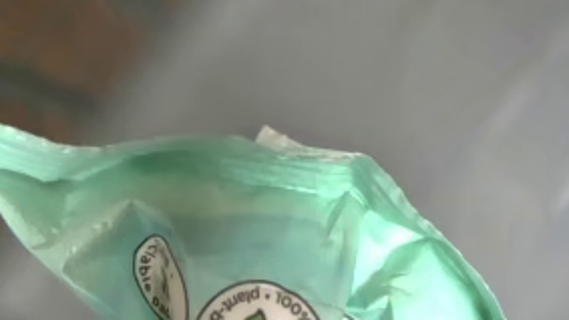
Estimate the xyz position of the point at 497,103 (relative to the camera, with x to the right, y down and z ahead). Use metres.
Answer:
(0.067, -0.018, 0.205)

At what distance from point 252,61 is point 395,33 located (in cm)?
4.7

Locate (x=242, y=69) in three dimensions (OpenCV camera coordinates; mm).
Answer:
(-14, -30, 215)

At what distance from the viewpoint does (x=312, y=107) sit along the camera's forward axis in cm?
21.2

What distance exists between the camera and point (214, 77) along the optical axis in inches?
8.51

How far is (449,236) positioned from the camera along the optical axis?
0.677 feet

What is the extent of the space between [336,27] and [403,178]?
0.05 m

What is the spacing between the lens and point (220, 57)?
0.22 metres

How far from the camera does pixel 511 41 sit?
205mm

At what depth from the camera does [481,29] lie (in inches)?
8.10

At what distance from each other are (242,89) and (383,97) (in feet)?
0.15

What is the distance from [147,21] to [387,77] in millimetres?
78

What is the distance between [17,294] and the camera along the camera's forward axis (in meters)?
0.22

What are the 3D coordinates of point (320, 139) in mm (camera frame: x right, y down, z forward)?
(12, -7, 212)

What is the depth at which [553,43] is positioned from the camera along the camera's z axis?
203 mm

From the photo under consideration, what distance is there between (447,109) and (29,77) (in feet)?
0.41

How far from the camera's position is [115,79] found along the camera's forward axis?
21.0cm
